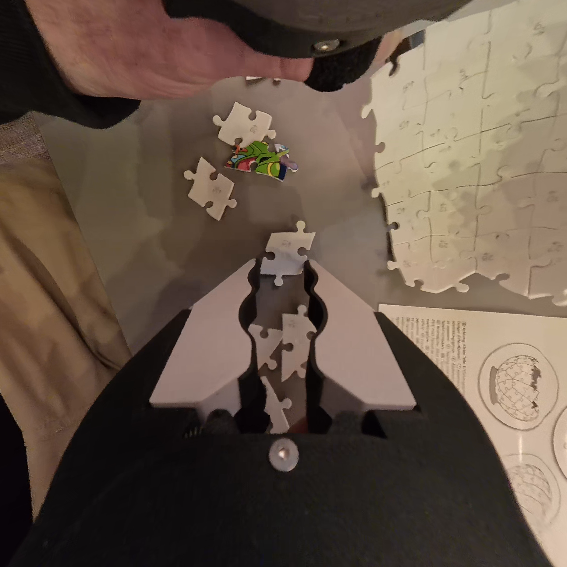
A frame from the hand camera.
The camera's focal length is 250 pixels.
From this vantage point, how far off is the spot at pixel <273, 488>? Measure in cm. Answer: Estimated at 4.5 cm.
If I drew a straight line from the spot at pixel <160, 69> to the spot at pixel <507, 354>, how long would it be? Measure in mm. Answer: approx 228 mm
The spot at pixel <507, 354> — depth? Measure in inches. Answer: I'd estimate 6.1 in.
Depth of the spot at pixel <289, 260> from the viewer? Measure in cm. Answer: I'd estimate 15.7 cm.
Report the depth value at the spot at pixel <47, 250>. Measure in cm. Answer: Roughly 16.7 cm.
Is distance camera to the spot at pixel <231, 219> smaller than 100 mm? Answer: nope
